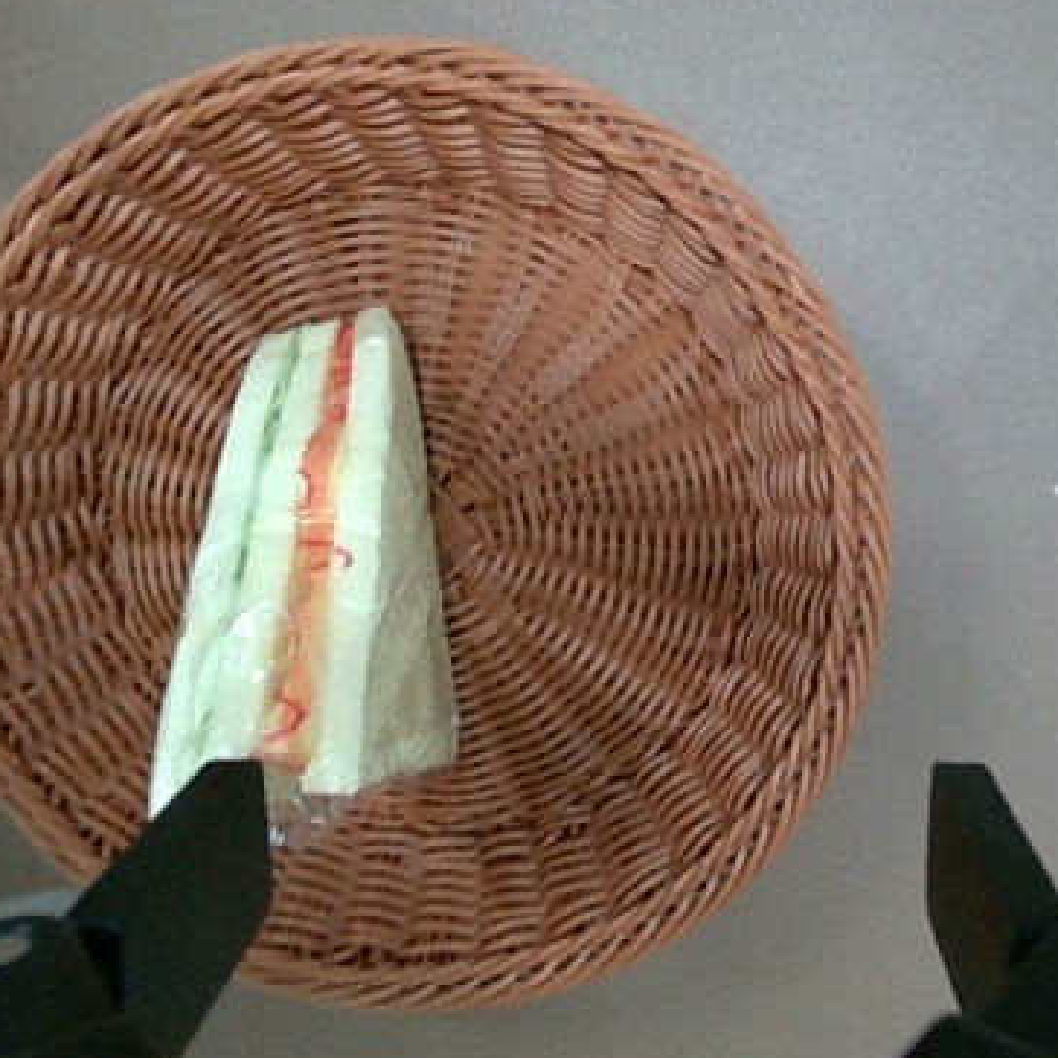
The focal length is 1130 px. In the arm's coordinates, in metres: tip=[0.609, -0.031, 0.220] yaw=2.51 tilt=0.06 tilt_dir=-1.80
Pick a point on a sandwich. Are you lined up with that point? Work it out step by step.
Sandwich: at (309, 576)
Spot straight below the gripper: (663, 510)
Error right in the image ~ -0.088 m
Error up in the image ~ -0.002 m
Image right, in the arm's axes = (cos(yaw), sin(yaw)) = (cos(2.51), sin(2.51)) = (-0.807, 0.590)
Image up, in the arm's axes = (-sin(yaw), cos(yaw)) = (-0.590, -0.807)
Move = error right * image right + error up * image up = -0.088 * (-0.807, 0.590) + (-0.002) * (-0.590, -0.807) = (0.072, -0.050) m
New position = tip + move = (0.609, -0.031) + (0.072, -0.050) = (0.681, -0.081) m
Length of the move = sqrt(0.072**2 + (-0.050)**2) = 0.088 m
Lined up (within 0.02 m)? 0.088 >= 0.02, so no
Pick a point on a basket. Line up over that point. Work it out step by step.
Basket: at (713, 576)
Spot straight below the gripper: (663, 510)
Error right in the image ~ 0.016 m
Error up in the image ~ -0.023 m
Image right, in the arm's axes = (cos(yaw), sin(yaw)) = (cos(2.51), sin(2.51)) = (-0.807, 0.590)
Image up, in the arm's axes = (-sin(yaw), cos(yaw)) = (-0.590, -0.807)
Move = error right * image right + error up * image up = 0.016 * (-0.807, 0.590) + (-0.023) * (-0.590, -0.807) = (0.001, 0.028) m
New position = tip + move = (0.609, -0.031) + (0.001, 0.028) = (0.610, -0.003) m
Length of the move = sqrt(0.001**2 + 0.028**2) = 0.028 m
Lined up to begin with (within 0.02 m)? 0.028 >= 0.02, so no
